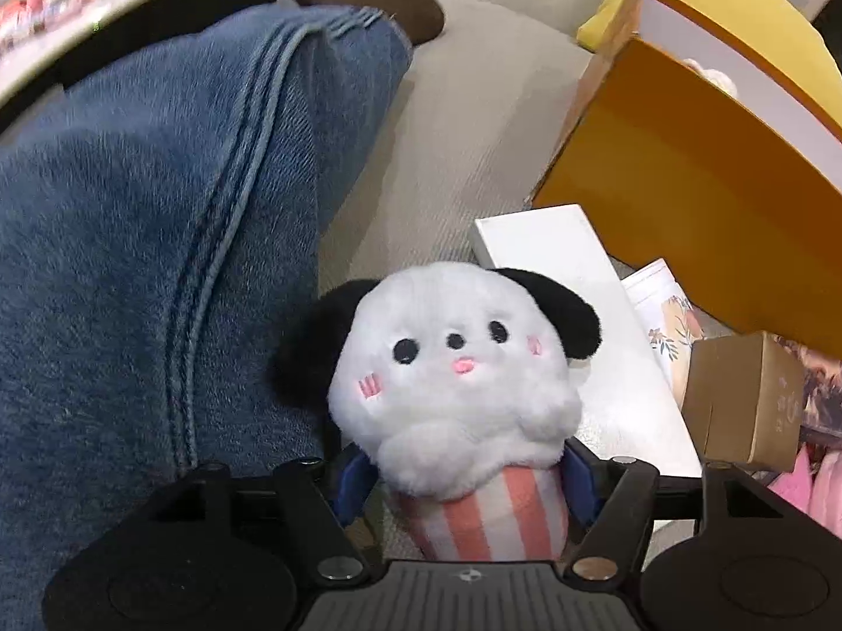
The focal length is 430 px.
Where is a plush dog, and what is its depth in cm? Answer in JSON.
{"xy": [438, 367], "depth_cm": 10.4}
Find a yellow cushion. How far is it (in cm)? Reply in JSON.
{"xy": [753, 23], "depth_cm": 29.3}
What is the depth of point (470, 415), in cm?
10.3
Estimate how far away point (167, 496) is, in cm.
7.0
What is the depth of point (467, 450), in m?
0.10
